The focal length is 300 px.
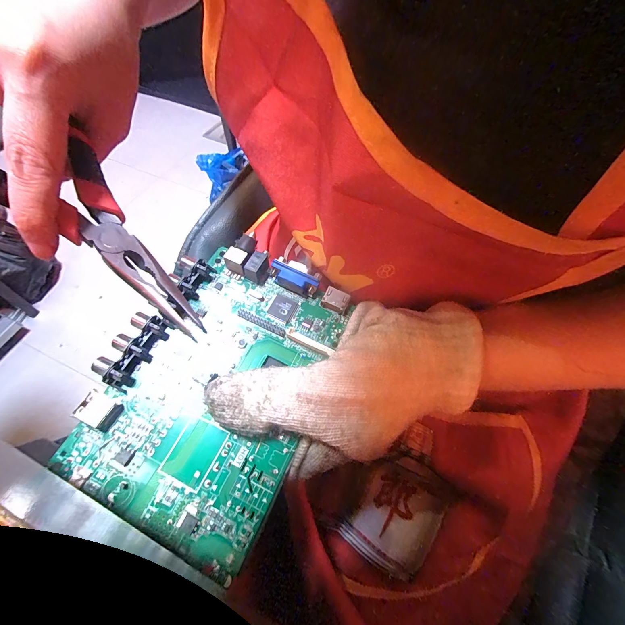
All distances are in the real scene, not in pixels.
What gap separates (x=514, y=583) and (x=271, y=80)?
0.428 metres

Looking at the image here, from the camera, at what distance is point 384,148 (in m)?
0.104

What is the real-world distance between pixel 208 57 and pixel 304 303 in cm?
12.9

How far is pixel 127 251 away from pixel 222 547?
0.467 ft

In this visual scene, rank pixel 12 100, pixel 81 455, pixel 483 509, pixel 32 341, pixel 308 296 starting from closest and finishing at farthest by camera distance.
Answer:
pixel 12 100
pixel 81 455
pixel 308 296
pixel 483 509
pixel 32 341

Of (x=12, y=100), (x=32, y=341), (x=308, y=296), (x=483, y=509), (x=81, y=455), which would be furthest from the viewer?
(x=32, y=341)

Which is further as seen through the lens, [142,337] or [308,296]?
[308,296]

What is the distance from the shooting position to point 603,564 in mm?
290

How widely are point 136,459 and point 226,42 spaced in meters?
0.192

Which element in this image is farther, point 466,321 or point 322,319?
point 322,319

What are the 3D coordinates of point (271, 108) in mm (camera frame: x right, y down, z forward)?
(-20, -98, 146)

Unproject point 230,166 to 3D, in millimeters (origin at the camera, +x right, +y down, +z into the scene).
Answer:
(-304, -541, 1123)

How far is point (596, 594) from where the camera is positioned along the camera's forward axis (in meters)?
0.281

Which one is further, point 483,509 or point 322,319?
point 483,509

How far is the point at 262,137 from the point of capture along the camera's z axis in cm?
15.7

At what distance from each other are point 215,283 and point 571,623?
0.443m

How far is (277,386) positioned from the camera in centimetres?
14.3

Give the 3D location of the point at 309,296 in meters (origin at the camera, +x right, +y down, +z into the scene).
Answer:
(-0.002, -0.010, 0.186)

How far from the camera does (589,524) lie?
31.7 centimetres

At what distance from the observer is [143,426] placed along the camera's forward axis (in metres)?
0.146

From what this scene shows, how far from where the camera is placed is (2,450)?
729 mm

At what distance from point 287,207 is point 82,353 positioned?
1016 mm

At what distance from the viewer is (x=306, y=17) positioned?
0.113 metres
